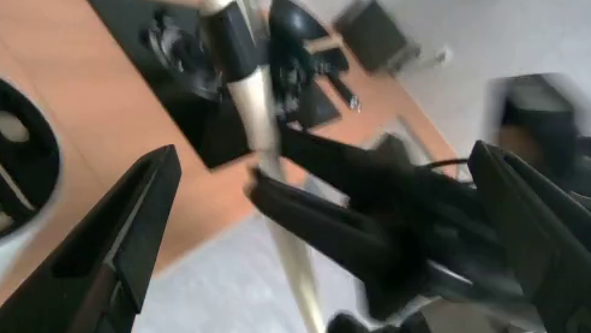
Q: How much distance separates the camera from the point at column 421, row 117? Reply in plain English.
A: In camera coordinates, the point at column 421, row 117 has a depth of 1.89 m.
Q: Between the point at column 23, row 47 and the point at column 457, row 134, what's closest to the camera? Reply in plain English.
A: Of the point at column 23, row 47 and the point at column 457, row 134, nearest the camera position is the point at column 23, row 47.
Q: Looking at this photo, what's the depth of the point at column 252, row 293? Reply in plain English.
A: The camera sees the point at column 252, row 293 at a depth of 1.73 m.
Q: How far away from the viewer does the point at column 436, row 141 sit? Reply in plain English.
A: The point at column 436, row 141 is at a depth of 1.84 m.
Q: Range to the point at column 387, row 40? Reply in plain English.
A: The point at column 387, row 40 appears at a camera distance of 1.64 m.
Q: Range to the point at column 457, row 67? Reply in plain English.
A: Looking through the camera, the point at column 457, row 67 is about 1.84 m away.
